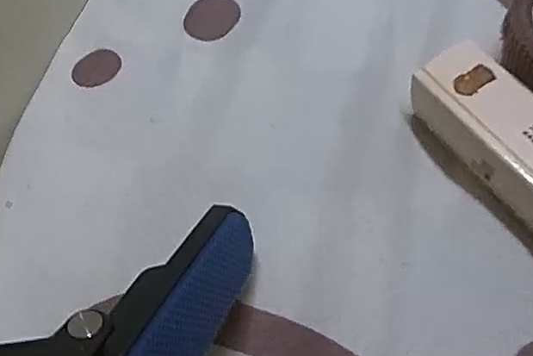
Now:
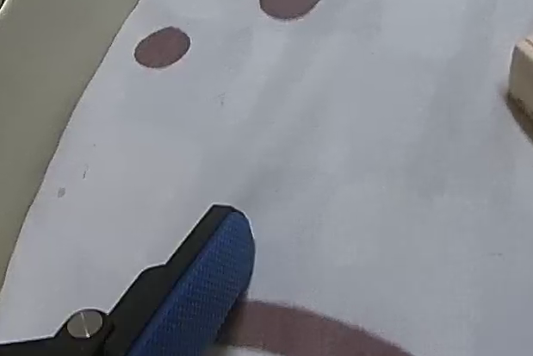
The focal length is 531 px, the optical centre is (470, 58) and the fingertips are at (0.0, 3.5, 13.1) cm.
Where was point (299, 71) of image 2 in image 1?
[222, 90]
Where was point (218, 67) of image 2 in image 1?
[148, 86]
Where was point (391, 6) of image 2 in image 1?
[303, 28]
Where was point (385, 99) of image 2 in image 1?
[298, 113]
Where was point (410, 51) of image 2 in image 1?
[321, 69]
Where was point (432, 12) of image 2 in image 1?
[339, 33]
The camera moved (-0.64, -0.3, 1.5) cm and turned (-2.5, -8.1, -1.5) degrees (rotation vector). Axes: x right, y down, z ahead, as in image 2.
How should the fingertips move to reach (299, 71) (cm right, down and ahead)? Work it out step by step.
In image 1: (222, 90)
Lens distortion: noticeable, but triangulation still works here
Without the rotation = (222, 90) rotated by (2.5, 8.1, 1.5) degrees = (308, 60)
Disparity in y = 60 - 71 = -11 px
Pixels from centre = 60 - 58 = 2 px
Depth = (focal length * move down - pixels from centre * move ahead) / disparity = (531 * (-0.3) - 2 * 1.5) / (-11) = (-159.3 - 3) / (-11) = -162.3 / (-11) = 14.8 cm
Right of the camera ~ -4.9 cm
Down from the camera ~ 0.4 cm
From the fingertips = (right, down, depth) - fingertips = (-4.9, 0.4, 14.8) - (0.0, 3.5, 13.1) = (-4.9, -3.1, 1.7) cm
Between the fingers? no
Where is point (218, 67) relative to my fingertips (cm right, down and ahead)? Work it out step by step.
In image 1: (148, 86)
Lens distortion: too large to triangulate
Estimated depth ~ 13.8 cm
Right of the camera ~ -7.1 cm
Down from the camera ~ 0.3 cm
From the fingertips = (right, down, depth) - fingertips = (-7.1, 0.3, 13.8) - (0.0, 3.5, 13.1) = (-7.1, -3.2, 0.7) cm
Between the fingers? no
